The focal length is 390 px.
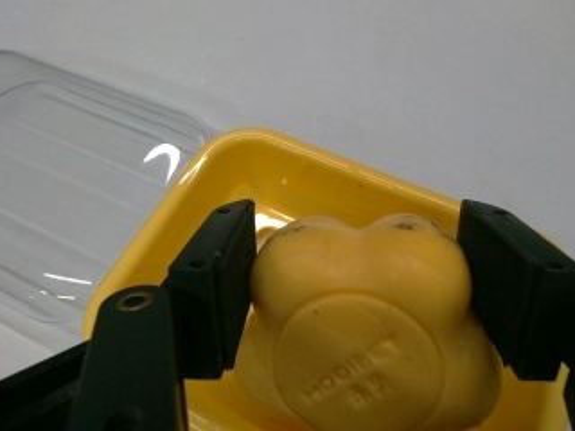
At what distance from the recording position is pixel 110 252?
0.163 m

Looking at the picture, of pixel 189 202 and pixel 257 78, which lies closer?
pixel 189 202

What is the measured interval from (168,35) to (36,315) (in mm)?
154

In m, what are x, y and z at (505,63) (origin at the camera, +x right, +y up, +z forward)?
(0.112, 0.078, 0.190)

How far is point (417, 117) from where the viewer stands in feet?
0.588

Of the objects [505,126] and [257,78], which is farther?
[257,78]

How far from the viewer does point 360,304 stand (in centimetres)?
7.1

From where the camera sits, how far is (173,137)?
18.7 centimetres

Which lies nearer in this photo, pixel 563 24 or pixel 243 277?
pixel 243 277

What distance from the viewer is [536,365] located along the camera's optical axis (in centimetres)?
6.7

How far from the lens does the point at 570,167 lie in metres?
0.159

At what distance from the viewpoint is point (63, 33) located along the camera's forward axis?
0.228 meters

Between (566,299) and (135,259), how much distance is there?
110mm

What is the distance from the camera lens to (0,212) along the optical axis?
17.7cm

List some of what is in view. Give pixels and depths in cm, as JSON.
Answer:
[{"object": "yellow rubber toy", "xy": [360, 315], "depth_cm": 7.2}, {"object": "yellow tray", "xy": [239, 162], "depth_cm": 14.2}]

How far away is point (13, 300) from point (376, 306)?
0.149m

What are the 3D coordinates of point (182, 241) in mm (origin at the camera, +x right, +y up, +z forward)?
(-35, -9, 134)

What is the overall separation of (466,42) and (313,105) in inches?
3.60
